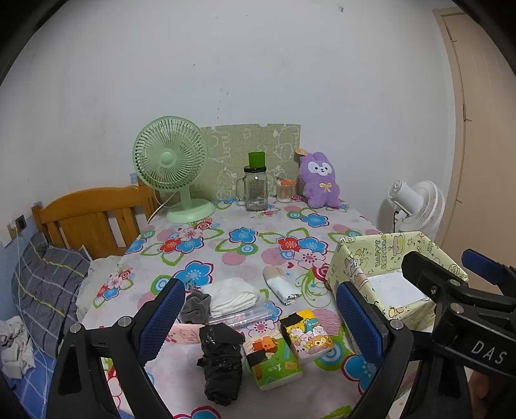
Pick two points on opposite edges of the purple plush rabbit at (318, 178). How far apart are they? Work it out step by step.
Real span ≈ 13.3 cm
Endpoints: (298, 180), (335, 177)
Span in the image = √((335 − 298)² + (180 − 177)²) = 37 px
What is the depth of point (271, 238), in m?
0.491
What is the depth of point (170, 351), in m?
0.217
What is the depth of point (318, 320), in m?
0.267
